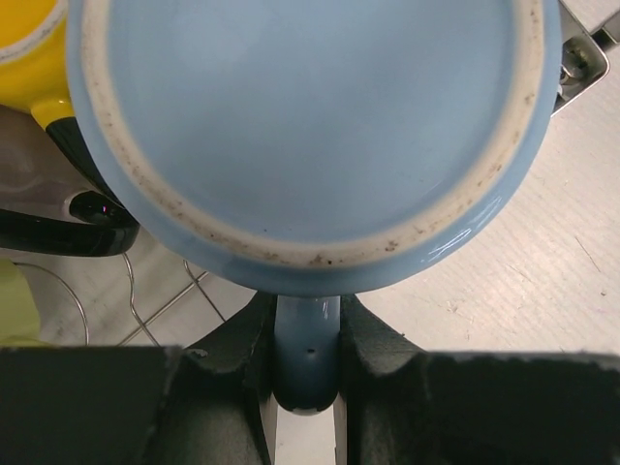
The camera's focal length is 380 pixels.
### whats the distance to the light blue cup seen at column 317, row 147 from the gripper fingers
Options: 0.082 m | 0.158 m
0.082 m

